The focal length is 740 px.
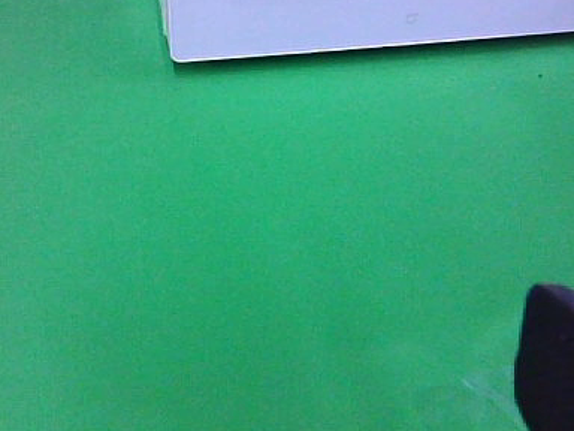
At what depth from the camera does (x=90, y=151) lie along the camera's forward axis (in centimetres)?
49.0

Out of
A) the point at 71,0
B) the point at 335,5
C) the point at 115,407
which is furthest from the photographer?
the point at 71,0

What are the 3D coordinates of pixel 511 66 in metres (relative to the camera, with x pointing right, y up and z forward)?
(0.169, 0.113, 0.566)

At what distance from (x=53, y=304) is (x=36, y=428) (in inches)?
2.80

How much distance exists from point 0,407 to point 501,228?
307 millimetres

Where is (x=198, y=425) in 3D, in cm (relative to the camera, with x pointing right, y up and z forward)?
(-4.5, -10.5, 38.1)

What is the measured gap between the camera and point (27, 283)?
42.4 cm

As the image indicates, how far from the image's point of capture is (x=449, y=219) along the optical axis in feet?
1.55

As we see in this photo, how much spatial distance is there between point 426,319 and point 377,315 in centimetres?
2.7

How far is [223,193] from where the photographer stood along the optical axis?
47.6 centimetres

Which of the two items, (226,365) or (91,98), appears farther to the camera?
(91,98)

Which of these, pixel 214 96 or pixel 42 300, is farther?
pixel 214 96

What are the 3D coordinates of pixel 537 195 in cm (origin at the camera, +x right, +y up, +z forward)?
(15.9, 1.4, 49.0)

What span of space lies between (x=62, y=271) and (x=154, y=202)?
2.87 inches

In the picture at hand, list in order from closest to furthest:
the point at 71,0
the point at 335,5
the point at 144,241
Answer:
the point at 144,241, the point at 335,5, the point at 71,0

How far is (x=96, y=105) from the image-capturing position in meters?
0.52

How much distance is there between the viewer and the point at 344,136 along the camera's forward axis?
51.2 cm

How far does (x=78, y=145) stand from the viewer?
493 mm

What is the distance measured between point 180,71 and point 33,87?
0.11 metres

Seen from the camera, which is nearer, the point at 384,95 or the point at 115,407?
the point at 115,407

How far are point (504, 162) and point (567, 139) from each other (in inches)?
2.03

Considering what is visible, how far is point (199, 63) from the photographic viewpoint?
552 mm

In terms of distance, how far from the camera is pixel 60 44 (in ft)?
1.83
